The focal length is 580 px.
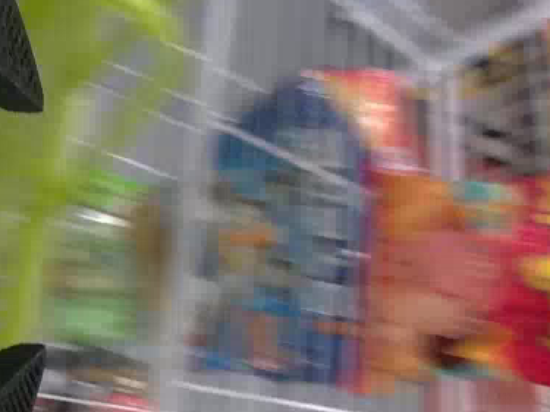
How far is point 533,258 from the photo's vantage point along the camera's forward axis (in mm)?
340

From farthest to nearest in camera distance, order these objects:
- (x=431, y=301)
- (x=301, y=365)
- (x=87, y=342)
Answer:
1. (x=87, y=342)
2. (x=301, y=365)
3. (x=431, y=301)

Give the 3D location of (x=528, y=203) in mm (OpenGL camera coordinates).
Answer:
(159, 2, -367)

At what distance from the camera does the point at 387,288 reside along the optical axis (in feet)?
1.264

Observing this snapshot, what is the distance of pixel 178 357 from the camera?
0.299 m

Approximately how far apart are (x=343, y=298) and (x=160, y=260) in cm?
19.7

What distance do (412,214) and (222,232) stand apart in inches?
7.45

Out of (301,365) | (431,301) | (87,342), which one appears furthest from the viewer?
(87,342)

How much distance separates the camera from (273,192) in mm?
505

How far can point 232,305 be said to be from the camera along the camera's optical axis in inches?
19.52

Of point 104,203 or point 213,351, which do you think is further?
point 104,203

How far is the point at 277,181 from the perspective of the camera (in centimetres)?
50.6

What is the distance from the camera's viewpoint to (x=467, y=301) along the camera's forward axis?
350 mm

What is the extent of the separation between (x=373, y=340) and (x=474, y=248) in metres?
0.091

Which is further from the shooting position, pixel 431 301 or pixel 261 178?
pixel 261 178

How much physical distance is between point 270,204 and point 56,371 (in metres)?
0.426

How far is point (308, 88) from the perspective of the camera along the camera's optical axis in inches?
19.79

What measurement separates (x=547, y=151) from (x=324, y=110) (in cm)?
80.9

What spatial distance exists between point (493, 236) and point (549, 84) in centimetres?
98.0

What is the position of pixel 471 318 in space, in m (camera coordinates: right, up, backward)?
(0.118, -0.068, -0.347)

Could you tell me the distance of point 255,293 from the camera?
0.484 meters

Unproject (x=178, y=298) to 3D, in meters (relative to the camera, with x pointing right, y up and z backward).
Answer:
(-0.052, -0.050, -0.308)
